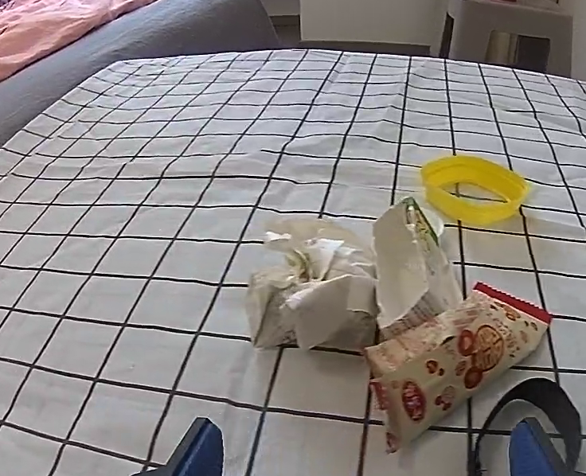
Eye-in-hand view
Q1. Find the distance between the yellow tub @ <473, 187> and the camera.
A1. 0.351 m.

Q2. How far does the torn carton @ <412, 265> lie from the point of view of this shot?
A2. 0.225 m.

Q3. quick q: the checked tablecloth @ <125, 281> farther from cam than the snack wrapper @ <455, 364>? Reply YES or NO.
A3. YES.

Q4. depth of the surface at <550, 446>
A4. 0.087 m.

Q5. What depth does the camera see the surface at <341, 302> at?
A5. 0.209 m.

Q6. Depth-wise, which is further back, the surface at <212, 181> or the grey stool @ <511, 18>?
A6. The grey stool @ <511, 18>.

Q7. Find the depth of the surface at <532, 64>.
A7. 1.123 m.

